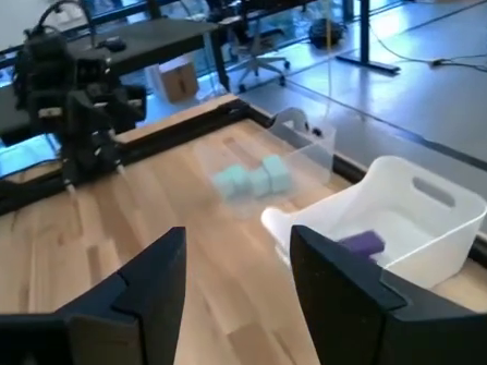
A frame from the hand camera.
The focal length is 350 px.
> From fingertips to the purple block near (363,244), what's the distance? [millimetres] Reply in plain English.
The gap from the gripper tips to the purple block near (363,244) is around 330 mm.
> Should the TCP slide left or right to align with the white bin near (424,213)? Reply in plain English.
With the gripper as reference, the white bin near (424,213) sits to the right.
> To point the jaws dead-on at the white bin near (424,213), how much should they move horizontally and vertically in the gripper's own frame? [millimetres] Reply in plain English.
In gripper coordinates, pointing the fingers straight at the white bin near (424,213) calls for a shift of 248 mm to the right and 130 mm down.
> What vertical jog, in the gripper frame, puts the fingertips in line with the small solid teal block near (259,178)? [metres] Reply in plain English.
The gripper's vertical error to the small solid teal block near (259,178), expressed in its own frame, is 0.130 m down.
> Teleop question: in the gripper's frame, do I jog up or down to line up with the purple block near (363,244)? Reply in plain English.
In gripper coordinates, pointing straight at the purple block near (363,244) requires the gripper to move down.
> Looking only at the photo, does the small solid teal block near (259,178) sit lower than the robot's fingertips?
No.
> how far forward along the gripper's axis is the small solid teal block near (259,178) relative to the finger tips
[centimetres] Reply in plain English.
Depth-wise, along the approach, the small solid teal block near (259,178) lies in front of the fingers by 40.6 cm.
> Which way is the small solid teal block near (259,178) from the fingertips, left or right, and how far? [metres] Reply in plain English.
Measured left/right from the fingertips, the small solid teal block near (259,178) sits 0.065 m to the right.
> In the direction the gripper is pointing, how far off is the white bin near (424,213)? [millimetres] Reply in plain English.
The remaining forward travel before the fingers are even with the white bin near (424,213) is 285 mm.
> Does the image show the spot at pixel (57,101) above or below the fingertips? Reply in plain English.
In the image, the spot at pixel (57,101) is above the fingertips.
